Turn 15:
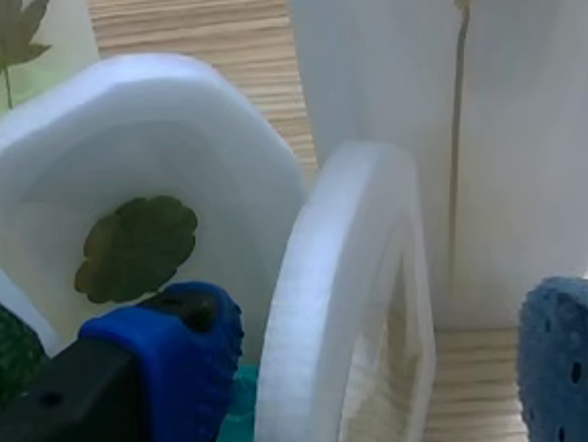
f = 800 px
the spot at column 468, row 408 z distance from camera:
16.1 centimeters
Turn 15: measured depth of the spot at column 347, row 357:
10.0 centimeters
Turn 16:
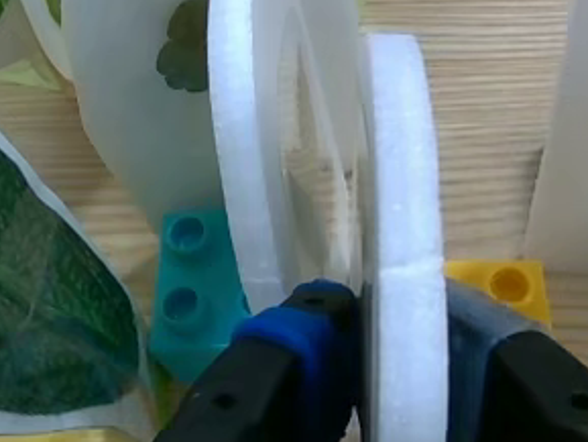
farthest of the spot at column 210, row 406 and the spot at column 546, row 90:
The spot at column 546, row 90
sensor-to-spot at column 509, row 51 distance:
21.1 centimeters
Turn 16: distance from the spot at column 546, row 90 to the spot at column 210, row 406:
13.6 centimeters
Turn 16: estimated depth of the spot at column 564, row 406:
10.1 centimeters
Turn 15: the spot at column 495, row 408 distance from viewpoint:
16.0 centimeters
